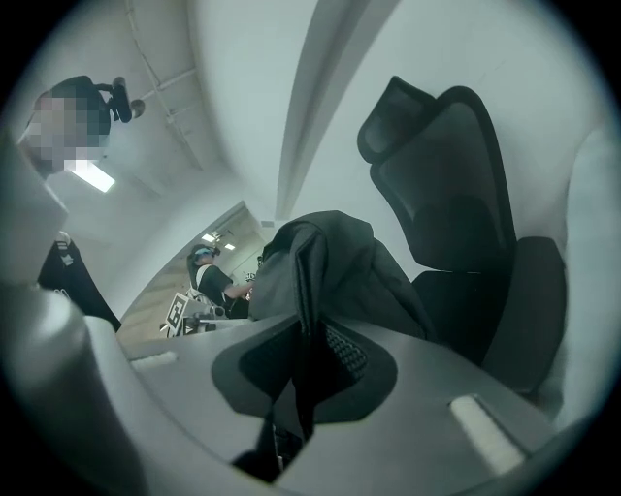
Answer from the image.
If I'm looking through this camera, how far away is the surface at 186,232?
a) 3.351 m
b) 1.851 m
b
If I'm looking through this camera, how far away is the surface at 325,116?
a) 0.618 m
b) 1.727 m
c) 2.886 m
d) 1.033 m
a
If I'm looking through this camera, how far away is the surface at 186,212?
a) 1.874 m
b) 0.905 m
a
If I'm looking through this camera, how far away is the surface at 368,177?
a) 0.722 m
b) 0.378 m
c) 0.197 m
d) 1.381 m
a
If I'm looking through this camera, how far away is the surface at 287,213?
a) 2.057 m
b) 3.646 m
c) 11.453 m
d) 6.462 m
a
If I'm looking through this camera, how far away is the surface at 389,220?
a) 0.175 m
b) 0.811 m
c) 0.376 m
b
